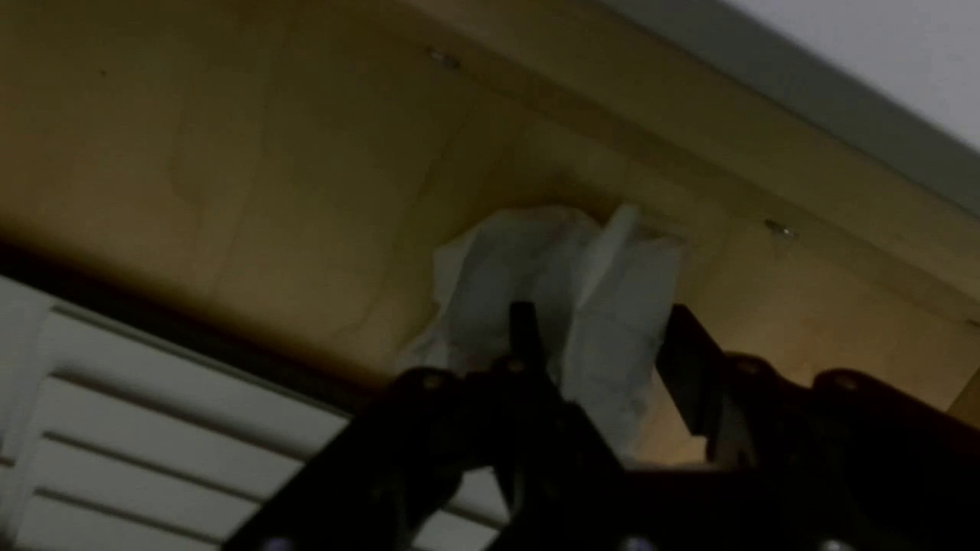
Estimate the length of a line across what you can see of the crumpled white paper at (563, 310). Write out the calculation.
Real size ≈ 7.0 cm
Edges: (434, 267), (660, 342)
Apparent size = √((660 - 434)² + (342 - 267)²) = 238 px
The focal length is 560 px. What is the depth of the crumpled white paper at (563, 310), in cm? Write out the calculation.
Distance = focal length · real size / apparent size = 560 · 7.0 / 238 = 16.5 cm
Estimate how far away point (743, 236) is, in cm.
18.4
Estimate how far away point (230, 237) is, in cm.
16.0
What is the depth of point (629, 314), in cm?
16.3
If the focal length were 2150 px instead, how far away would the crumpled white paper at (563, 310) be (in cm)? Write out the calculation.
Distance = focal length · real size / apparent size = 2150 · 7.0 / 238 = 63.2 cm
